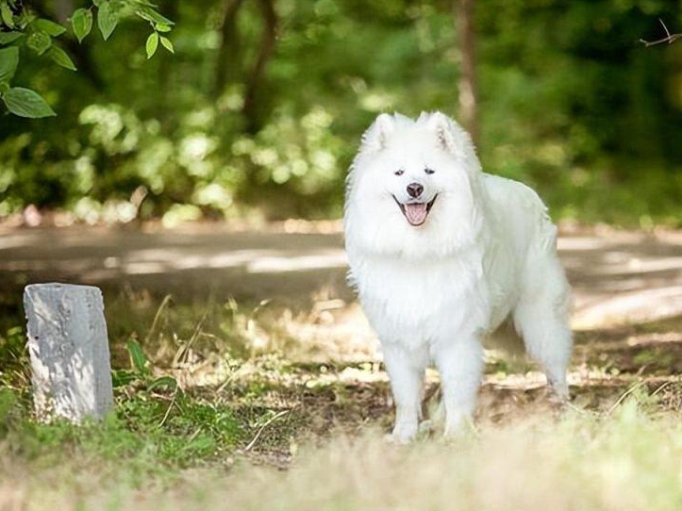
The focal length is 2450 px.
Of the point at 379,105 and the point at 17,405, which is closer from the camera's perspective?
the point at 17,405

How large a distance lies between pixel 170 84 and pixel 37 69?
2.74 m

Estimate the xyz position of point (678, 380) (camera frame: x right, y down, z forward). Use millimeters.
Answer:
(1759, 651, 12714)

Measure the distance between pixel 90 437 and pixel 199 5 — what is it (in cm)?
2441

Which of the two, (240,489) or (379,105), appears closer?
(240,489)

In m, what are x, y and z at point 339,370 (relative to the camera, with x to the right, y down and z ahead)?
(-0.01, 0.64, 13.58)

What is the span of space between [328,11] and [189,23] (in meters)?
2.34

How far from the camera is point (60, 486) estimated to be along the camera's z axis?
7.60 metres

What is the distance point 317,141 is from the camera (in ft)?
96.4

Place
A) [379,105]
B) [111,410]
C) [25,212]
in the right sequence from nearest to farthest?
[111,410] → [25,212] → [379,105]

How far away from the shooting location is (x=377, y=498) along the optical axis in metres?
7.40

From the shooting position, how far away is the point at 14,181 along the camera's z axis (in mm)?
27466

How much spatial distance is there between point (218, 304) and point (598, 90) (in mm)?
17397

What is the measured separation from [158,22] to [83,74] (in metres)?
19.3

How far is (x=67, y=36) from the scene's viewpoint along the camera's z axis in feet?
95.8

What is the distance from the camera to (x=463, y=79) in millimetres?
25643

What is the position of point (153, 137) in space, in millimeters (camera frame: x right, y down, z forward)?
(-2126, -1341, 27781)

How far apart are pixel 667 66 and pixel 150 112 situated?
7090mm

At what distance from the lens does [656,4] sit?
30.3m

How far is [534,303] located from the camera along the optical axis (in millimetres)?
11421

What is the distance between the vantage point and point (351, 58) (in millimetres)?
34023

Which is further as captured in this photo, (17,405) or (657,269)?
(657,269)

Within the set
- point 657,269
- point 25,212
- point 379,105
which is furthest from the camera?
point 379,105
